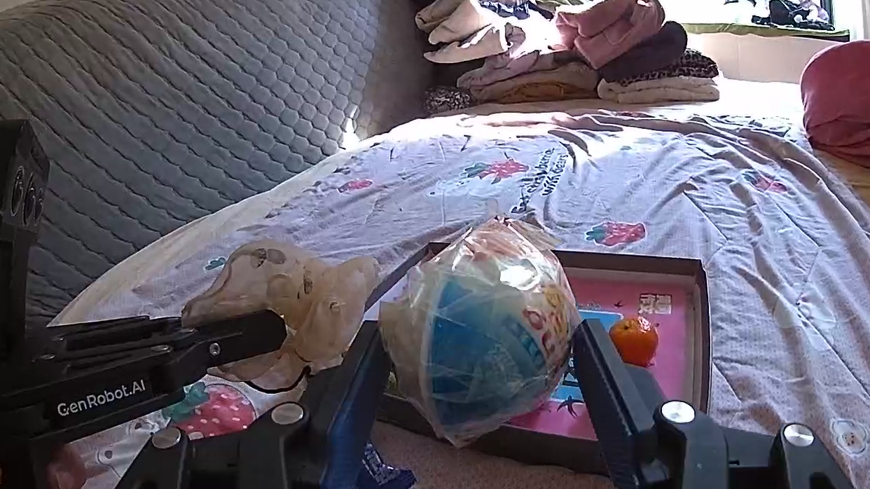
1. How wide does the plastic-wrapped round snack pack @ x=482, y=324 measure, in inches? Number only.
2.0
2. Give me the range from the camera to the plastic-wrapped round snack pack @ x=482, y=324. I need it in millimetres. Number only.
99
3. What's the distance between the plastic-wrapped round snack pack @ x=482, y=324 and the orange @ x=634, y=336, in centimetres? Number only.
23.2
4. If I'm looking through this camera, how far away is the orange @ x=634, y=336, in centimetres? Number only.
29.4
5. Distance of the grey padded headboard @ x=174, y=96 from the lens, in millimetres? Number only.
700
